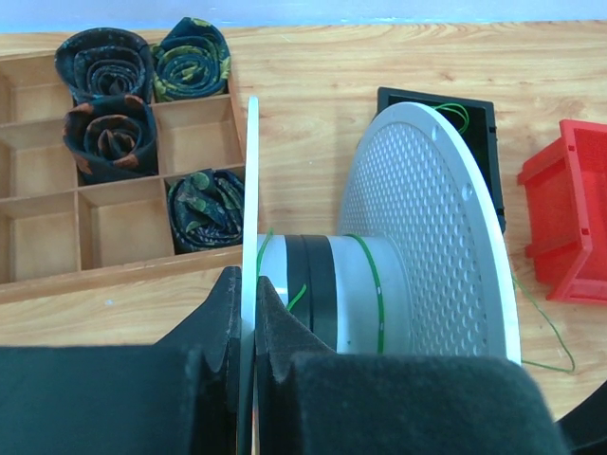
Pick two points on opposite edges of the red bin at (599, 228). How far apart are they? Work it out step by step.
Real size ≈ 18.5 cm
Edges: (581, 120), (581, 302)
Apparent size = 302 - 120 = 182 px
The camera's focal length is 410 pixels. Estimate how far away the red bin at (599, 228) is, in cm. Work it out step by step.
Distance from the camera = focal length * real size / apparent size = 410 * 18.5 / 182 = 41.7 cm
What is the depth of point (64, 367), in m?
0.033
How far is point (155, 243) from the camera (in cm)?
42.9
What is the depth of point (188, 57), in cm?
46.4
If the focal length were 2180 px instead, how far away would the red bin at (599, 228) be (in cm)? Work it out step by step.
Distance from the camera = focal length * real size / apparent size = 2180 * 18.5 / 182 = 221.6 cm
